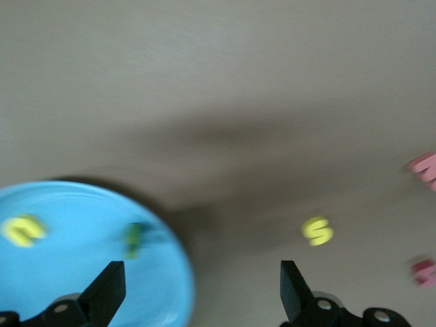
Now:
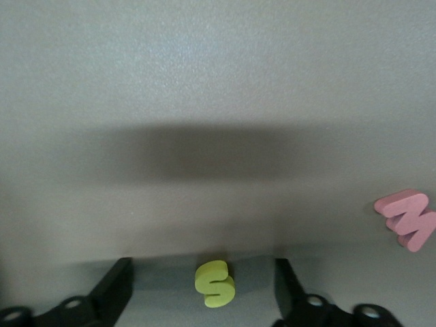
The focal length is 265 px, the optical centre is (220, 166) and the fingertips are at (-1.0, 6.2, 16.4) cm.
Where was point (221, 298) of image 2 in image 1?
[322, 238]
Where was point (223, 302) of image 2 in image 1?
[324, 241]
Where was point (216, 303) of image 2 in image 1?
[319, 242]
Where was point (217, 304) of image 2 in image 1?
[320, 242]
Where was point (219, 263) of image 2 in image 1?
[319, 217]
